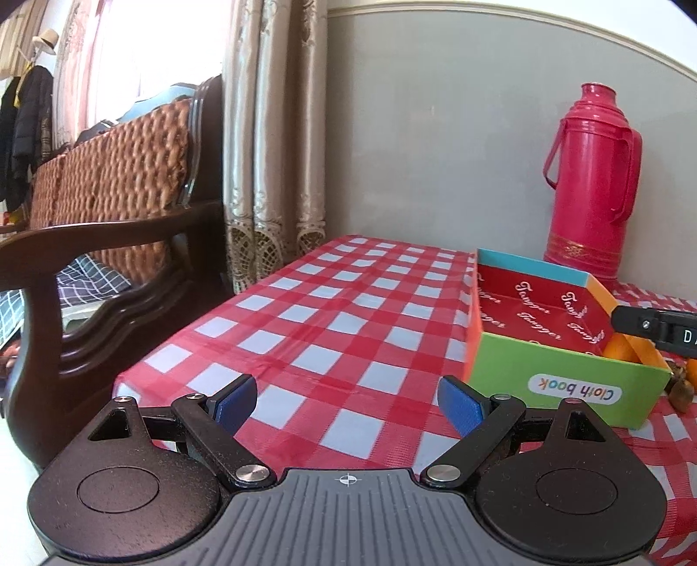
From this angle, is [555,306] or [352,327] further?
[555,306]

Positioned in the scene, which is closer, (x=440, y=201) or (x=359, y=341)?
(x=359, y=341)

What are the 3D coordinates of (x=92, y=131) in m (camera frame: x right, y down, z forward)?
(-1.029, -0.680, 0.866)

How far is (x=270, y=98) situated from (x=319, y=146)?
148mm

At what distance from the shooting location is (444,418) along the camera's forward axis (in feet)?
0.670

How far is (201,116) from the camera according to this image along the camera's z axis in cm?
60.4

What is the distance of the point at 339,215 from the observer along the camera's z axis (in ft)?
2.376

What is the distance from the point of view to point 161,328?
60.2cm

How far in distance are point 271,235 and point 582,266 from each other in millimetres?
572

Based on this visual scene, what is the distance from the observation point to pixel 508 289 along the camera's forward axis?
1.301ft

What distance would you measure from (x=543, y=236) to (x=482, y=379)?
506mm

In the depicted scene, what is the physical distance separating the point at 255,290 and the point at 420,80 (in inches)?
21.21

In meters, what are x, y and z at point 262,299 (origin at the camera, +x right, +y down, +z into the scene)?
(-0.098, 0.000, 0.367)

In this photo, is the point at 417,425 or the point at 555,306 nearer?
the point at 417,425

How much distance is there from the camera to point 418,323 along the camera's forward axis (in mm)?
327

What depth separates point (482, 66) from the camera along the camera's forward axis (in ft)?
1.605

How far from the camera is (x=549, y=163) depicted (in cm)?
46.5
